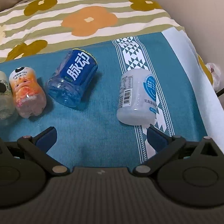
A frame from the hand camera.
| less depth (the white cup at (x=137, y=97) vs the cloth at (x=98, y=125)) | white cup |
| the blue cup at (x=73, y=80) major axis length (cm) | 10.3 |
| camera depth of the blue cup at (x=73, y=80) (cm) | 21.0 |
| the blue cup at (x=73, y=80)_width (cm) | 5.8 |
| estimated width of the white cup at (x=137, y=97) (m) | 0.055 |
